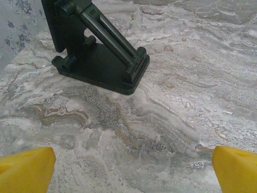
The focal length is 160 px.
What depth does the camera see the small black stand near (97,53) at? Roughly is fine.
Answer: Around 223 mm
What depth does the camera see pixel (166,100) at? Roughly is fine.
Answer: Around 181 mm
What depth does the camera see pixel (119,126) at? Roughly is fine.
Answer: Around 166 mm
